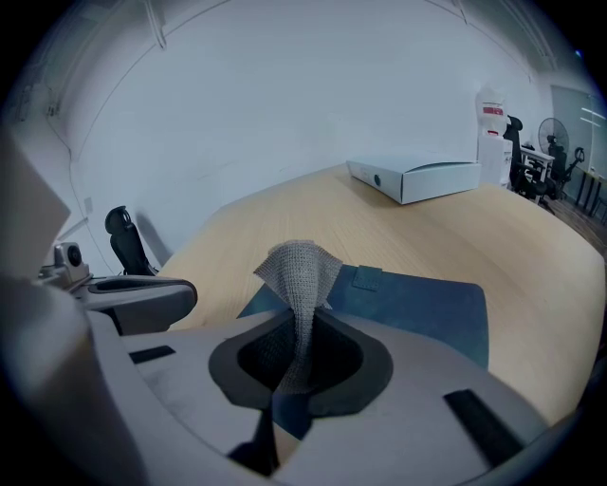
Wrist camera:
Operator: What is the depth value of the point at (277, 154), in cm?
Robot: Looks like 76.1 centimeters.
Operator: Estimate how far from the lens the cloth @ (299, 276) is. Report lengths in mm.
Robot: Its depth is about 100 millimeters.
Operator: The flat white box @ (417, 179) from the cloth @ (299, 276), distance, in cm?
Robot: Roughly 26.9 centimeters in a straight line.
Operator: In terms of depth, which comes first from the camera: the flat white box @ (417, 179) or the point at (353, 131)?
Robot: Looks like the flat white box @ (417, 179).
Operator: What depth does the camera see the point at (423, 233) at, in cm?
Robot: About 17.1 centimeters from the camera.
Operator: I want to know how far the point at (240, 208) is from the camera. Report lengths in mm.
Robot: The point at (240, 208) sits about 605 millimeters away.
